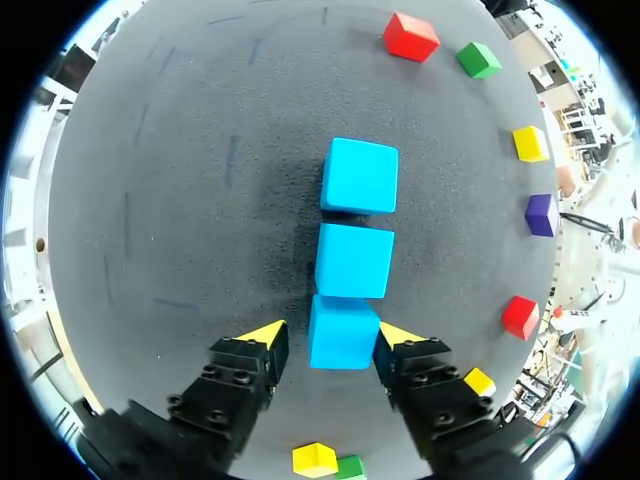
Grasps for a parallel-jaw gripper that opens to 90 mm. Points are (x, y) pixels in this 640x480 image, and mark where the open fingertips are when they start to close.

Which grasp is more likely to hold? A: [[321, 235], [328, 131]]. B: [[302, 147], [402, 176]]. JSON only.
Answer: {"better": "B", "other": "blocked"}

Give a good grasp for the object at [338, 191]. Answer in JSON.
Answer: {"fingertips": [[300, 176], [397, 192]]}

